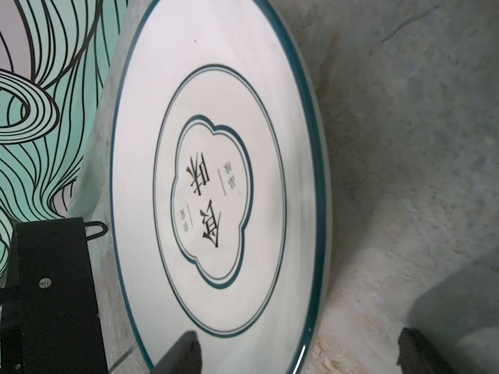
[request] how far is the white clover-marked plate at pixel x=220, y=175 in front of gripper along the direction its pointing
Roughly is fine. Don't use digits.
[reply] Eight centimetres
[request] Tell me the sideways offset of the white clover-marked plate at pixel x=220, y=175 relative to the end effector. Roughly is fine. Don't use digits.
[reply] Left by four centimetres
